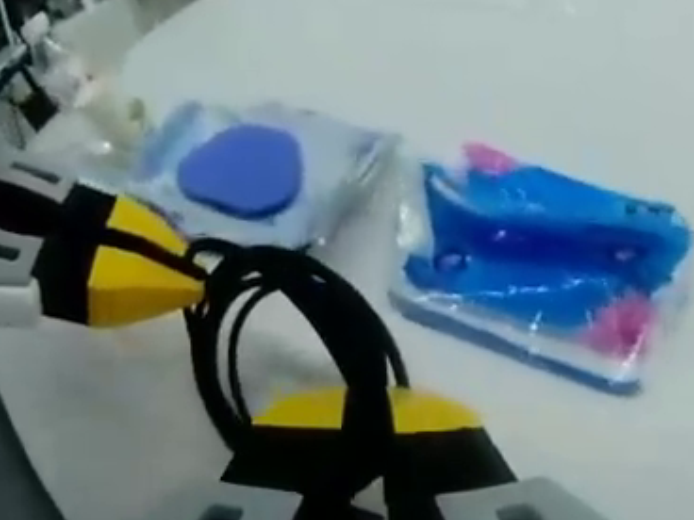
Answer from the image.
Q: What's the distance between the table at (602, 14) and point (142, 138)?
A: About 49.4 cm apart.
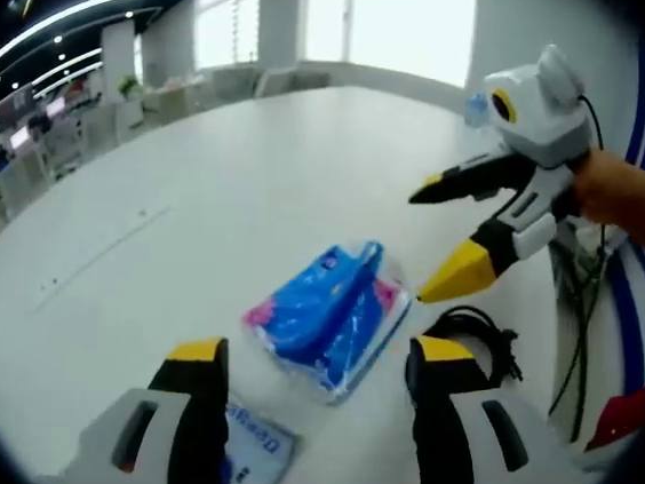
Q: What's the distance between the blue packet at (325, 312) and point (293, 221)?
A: About 15.8 cm apart.
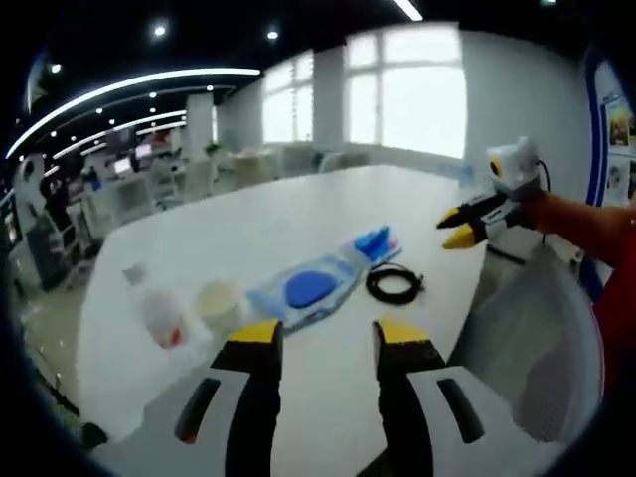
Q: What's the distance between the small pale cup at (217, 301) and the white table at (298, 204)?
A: About 64.4 cm apart.
